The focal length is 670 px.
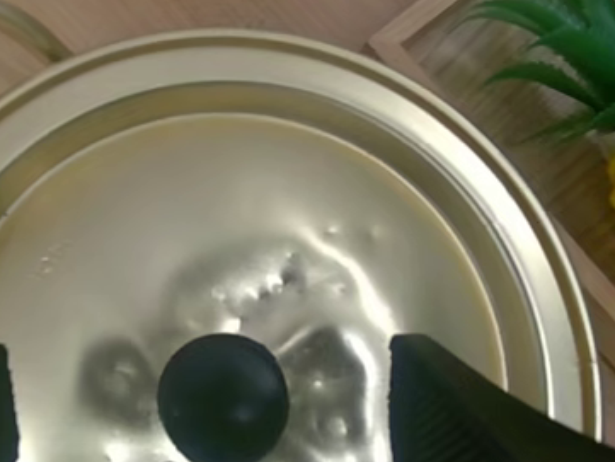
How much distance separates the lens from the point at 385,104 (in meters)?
0.161

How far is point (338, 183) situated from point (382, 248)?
0.019m

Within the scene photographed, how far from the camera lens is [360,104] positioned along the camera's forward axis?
0.527ft

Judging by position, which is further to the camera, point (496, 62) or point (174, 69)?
point (496, 62)

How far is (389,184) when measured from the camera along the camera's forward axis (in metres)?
0.161

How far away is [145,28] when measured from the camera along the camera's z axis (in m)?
0.239

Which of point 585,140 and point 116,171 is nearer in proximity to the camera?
point 116,171

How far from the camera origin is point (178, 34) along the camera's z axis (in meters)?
0.154

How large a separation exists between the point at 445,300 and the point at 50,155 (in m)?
0.097

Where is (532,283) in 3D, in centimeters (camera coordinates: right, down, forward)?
(5.3, 1.2, 15.9)

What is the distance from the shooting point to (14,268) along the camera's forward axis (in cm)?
14.8

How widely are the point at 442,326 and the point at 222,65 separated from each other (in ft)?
0.262

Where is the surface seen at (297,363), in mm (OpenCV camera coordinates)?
(-2, 29, 147)

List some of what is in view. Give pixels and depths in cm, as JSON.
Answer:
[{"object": "black knob", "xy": [220, 401], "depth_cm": 11.9}, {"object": "lid", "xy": [235, 244], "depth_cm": 15.2}]

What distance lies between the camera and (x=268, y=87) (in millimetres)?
158

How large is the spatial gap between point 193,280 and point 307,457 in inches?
1.82

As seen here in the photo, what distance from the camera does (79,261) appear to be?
150 millimetres
